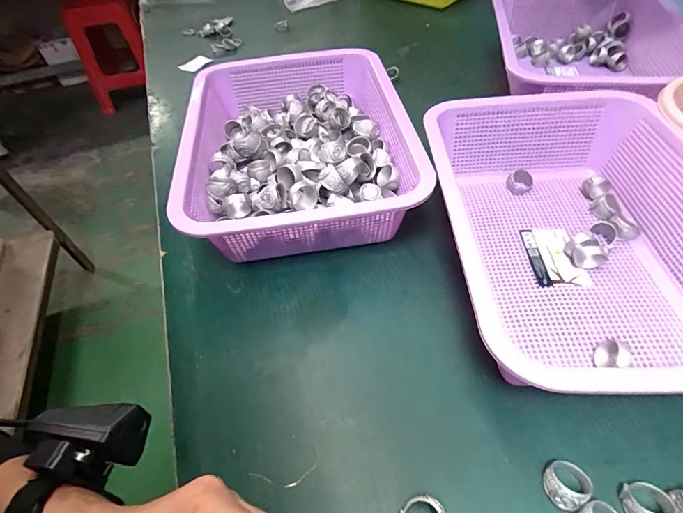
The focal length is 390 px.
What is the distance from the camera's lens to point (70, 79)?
1704 millimetres

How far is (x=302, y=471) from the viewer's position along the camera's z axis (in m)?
0.260

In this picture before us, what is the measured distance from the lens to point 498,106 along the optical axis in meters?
0.401

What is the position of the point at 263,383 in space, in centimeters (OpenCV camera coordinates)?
(-6.0, 9.9, 30.2)

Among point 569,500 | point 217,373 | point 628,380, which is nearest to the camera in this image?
point 628,380

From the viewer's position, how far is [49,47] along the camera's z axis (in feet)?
5.483

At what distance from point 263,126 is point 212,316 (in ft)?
0.708

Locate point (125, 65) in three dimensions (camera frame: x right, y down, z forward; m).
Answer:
(-0.963, -0.851, 1.738)

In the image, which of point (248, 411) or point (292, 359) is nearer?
point (248, 411)

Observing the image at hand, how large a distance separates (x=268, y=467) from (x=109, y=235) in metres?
1.347

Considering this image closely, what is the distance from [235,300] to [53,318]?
1.144 m

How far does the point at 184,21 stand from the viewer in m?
0.715

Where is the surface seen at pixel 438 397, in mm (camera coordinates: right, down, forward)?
(72, 105, 289)

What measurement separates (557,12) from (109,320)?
52.36 inches

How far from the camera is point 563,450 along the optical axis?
25.9cm

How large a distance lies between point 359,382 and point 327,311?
7.0 cm

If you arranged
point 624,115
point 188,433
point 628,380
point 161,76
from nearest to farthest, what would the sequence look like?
point 628,380, point 188,433, point 624,115, point 161,76

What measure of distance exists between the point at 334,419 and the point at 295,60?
41.9cm

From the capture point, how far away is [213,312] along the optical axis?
346 millimetres

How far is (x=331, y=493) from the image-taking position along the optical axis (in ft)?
0.826

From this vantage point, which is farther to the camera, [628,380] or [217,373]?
[217,373]

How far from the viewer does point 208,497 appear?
0.183 m
